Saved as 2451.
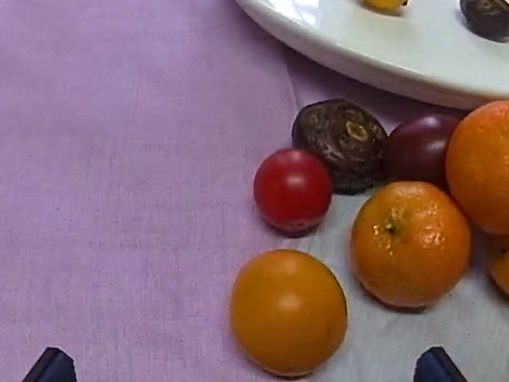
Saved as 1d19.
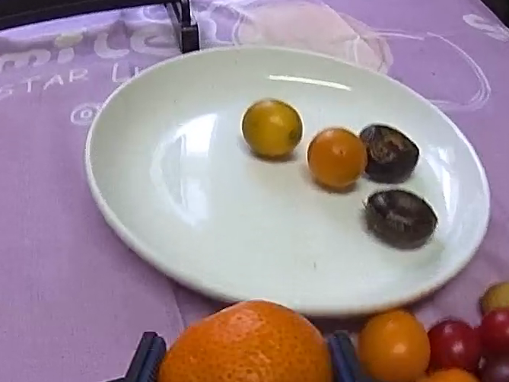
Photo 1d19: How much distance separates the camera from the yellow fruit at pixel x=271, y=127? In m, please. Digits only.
0.289

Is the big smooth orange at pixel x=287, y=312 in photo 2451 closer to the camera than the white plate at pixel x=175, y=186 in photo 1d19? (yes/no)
yes

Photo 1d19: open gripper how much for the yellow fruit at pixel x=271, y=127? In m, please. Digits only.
0.039

